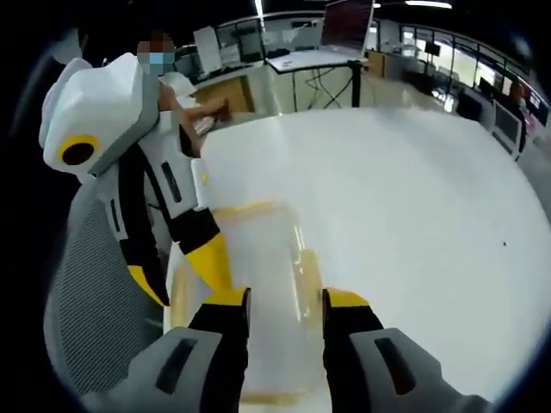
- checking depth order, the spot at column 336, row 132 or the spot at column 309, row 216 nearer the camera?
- Comparing how far the spot at column 336, row 132 and the spot at column 309, row 216 are from the camera, the nearer is the spot at column 309, row 216.
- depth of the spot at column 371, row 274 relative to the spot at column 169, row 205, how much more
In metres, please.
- Along the optical axis, the spot at column 371, row 274 lies beyond the spot at column 169, row 205 by 0.087 metres.
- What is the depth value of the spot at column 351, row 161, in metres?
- The camera is separated from the spot at column 351, row 161 by 0.297 metres.
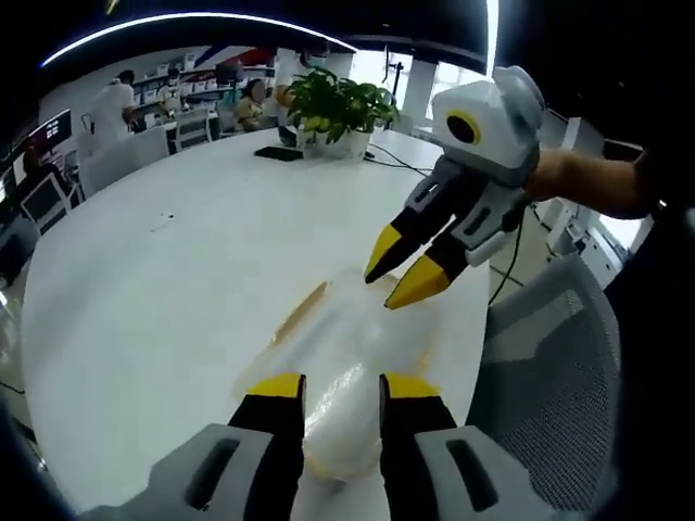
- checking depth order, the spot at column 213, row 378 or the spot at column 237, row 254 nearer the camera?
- Comparing how far the spot at column 213, row 378 and the spot at column 237, row 254 are from the camera, the nearer is the spot at column 213, row 378.
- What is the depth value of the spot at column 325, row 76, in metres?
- The camera is separated from the spot at column 325, row 76 by 0.566 metres.
